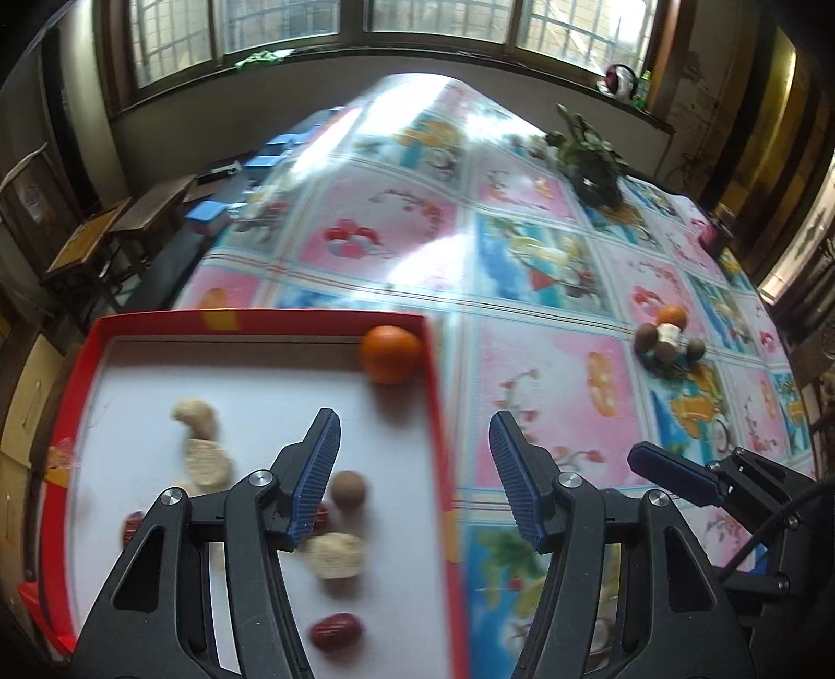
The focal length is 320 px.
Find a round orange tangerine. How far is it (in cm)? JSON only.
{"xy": [392, 354], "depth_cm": 17.6}
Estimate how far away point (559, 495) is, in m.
0.071
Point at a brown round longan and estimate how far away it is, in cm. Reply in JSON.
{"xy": [348, 489], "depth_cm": 13.7}
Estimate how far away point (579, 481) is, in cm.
7.3
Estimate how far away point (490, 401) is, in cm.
19.8
